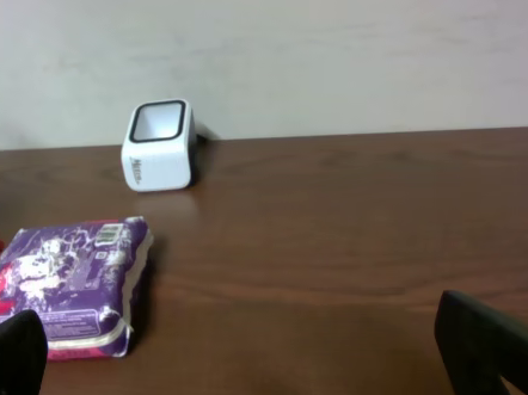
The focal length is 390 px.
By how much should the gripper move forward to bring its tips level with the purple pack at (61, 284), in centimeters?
The purple pack at (61, 284) is 16.2 centimeters ahead.

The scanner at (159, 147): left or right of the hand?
Looks like left.

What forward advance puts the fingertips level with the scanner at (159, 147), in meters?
Looks like 0.394 meters.

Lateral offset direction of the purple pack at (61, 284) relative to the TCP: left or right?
My answer: left.

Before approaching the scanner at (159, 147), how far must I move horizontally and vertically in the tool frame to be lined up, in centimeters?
The in-plane displacement from the gripper axis to the scanner at (159, 147) amounts to 9.1 centimeters to the left and 7.7 centimeters down.

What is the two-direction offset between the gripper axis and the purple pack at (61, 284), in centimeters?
The gripper should go 12.7 centimeters to the left and 11.0 centimeters down.

